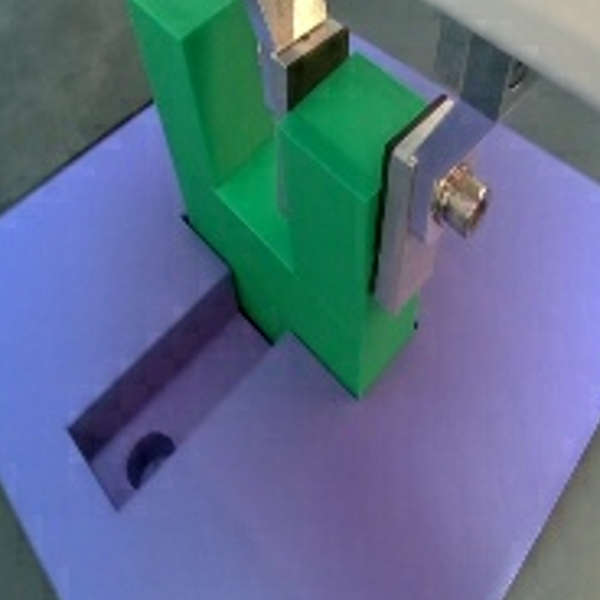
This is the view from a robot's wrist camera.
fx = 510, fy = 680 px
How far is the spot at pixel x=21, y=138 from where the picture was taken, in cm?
Looks like 31.7 centimetres.

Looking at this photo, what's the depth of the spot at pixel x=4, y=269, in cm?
I'd estimate 21.8 centimetres.

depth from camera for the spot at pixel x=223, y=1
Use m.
Roughly 0.159 metres from the viewpoint.

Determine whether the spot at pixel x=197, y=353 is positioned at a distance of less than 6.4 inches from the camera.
No.

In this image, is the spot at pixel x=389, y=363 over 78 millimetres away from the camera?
Yes.

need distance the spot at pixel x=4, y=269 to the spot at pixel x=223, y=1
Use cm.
Best guess: 13.0 centimetres.

